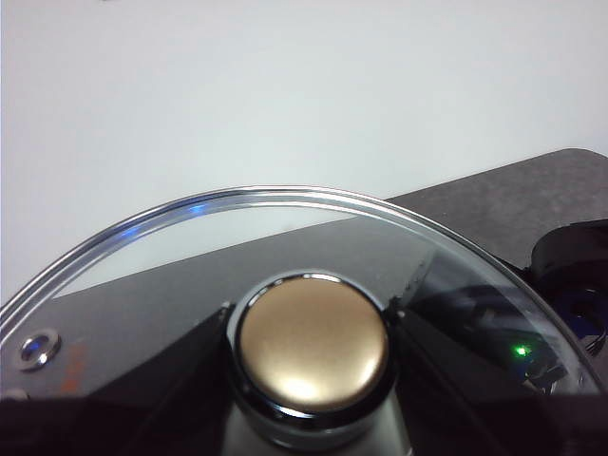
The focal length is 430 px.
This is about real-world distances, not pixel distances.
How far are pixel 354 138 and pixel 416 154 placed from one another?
6.35 inches

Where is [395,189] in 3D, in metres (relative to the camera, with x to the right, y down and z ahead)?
(0.190, -0.088, 0.968)

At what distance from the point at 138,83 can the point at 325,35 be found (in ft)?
1.04

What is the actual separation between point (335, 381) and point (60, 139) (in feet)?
2.33

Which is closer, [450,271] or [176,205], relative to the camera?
[450,271]

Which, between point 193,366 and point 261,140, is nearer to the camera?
point 193,366

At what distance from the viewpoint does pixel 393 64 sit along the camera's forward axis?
81.2 cm

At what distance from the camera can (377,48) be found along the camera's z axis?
2.572 feet

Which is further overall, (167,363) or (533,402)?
(167,363)

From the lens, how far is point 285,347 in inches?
3.99

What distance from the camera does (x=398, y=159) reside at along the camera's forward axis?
0.93 meters

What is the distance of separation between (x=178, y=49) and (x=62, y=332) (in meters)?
0.54

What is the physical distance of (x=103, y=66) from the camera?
0.64 meters

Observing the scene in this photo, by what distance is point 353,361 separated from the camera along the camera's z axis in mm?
99

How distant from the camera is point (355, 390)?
0.10 m

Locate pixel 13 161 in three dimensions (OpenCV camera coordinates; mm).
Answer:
(-449, -102, 654)

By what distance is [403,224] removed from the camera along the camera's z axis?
10.02 inches

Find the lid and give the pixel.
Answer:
(284, 205)
